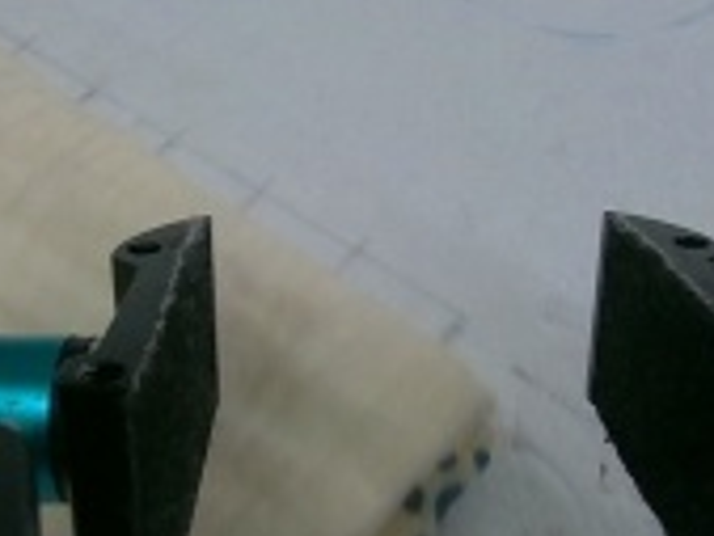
### How much distance separates the camera from point (597, 479)?
123 millimetres.

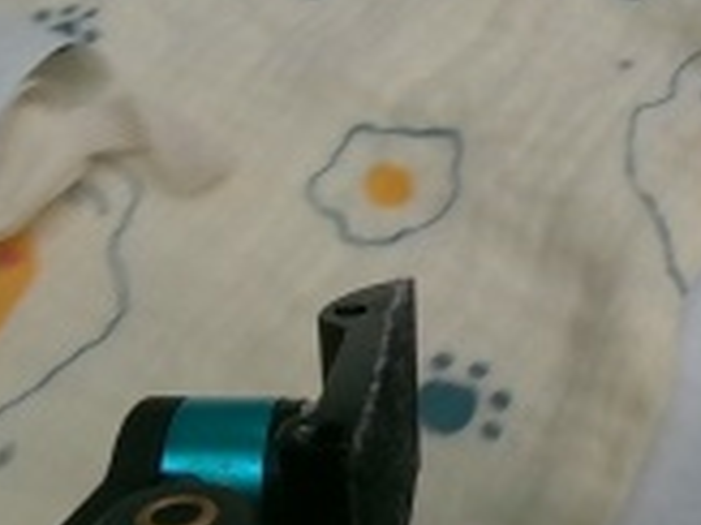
### How much distance separates the camera from point (410, 208)?
170 millimetres.

